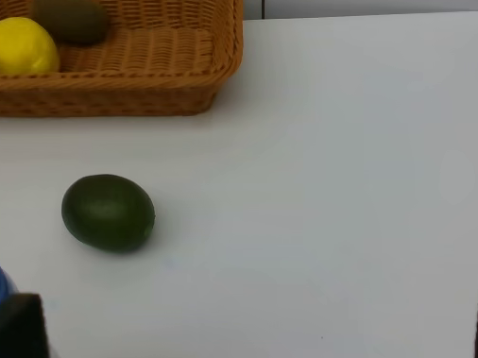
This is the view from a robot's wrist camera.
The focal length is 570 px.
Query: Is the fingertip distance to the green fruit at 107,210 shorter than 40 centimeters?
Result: yes
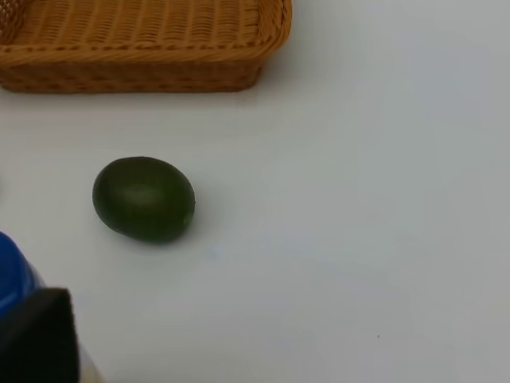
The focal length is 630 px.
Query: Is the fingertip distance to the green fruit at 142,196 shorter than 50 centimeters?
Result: yes
